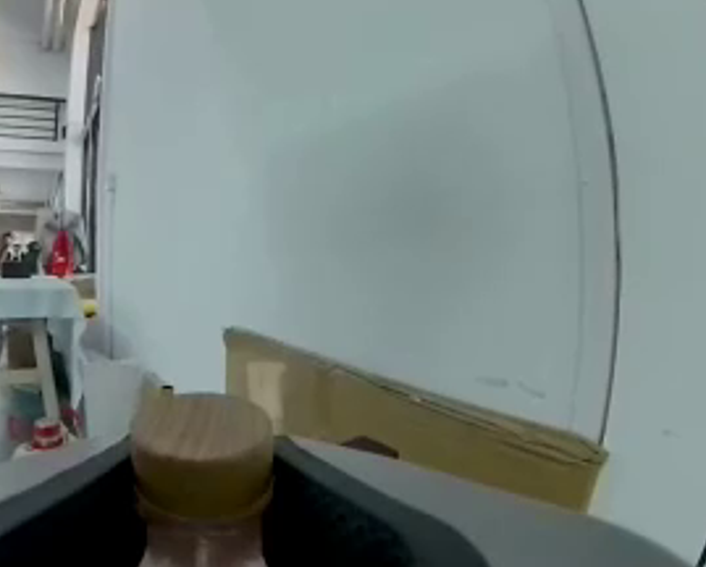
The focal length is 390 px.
Range to the round wooden cap at (200, 455)? 0.083 m
Which sits further from the lens, the spot at (250, 269) or the spot at (82, 24)? The spot at (82, 24)
I want to know how far the spot at (476, 303) is from the camera. 0.385 m
Range to the spot at (266, 476)? 0.093 m
